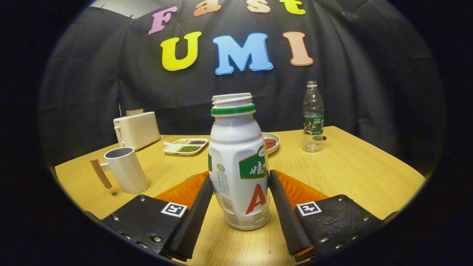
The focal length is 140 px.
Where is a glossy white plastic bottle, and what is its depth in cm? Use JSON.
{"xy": [240, 167], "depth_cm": 10.0}
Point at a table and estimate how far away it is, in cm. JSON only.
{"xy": [350, 171], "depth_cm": 21.2}
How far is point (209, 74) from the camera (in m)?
0.737
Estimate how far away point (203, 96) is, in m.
0.759
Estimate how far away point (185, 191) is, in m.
0.093
